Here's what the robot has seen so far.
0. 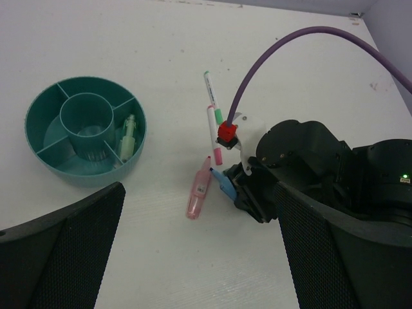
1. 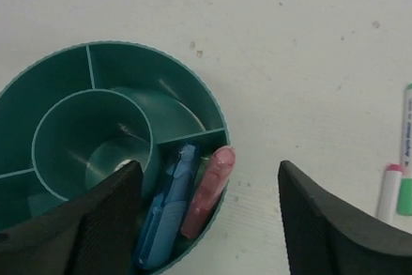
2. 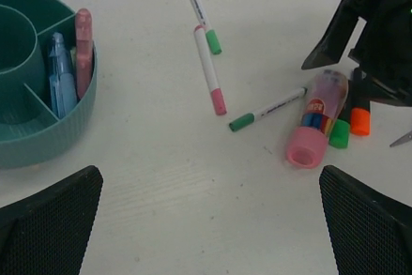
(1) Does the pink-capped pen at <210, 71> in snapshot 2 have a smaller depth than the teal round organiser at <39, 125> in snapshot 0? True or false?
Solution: False
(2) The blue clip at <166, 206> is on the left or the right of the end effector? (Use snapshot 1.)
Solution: Left
